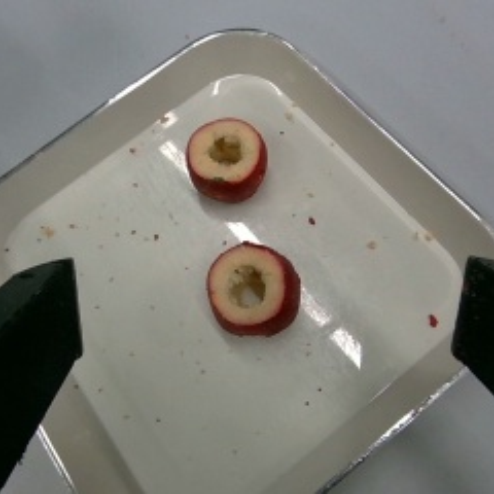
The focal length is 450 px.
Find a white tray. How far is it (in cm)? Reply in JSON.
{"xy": [198, 408], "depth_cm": 14.8}
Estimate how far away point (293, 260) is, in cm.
15.9
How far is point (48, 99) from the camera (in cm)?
20.0
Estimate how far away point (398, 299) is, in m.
0.150
